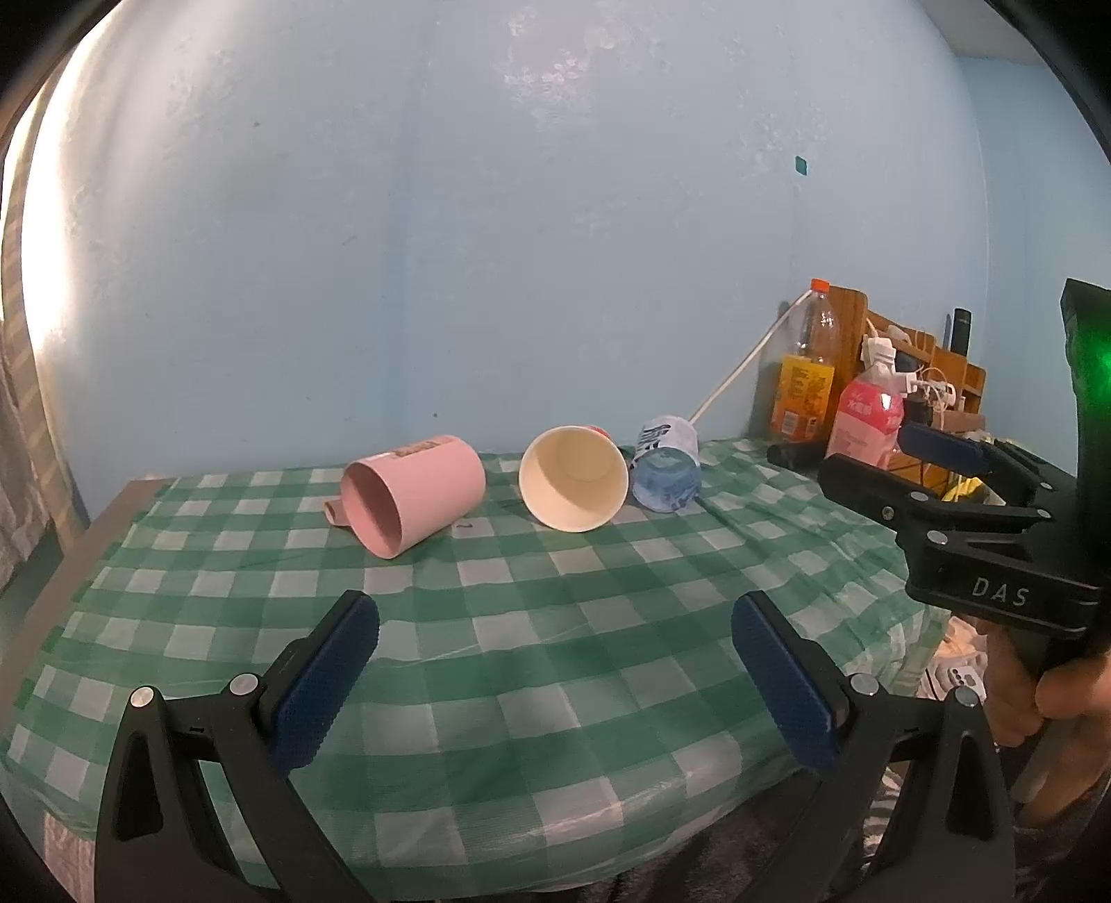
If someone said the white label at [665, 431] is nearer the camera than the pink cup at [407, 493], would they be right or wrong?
Wrong
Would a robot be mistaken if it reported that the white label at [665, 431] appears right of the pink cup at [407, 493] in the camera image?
No
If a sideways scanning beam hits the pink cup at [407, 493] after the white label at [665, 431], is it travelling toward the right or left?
Left
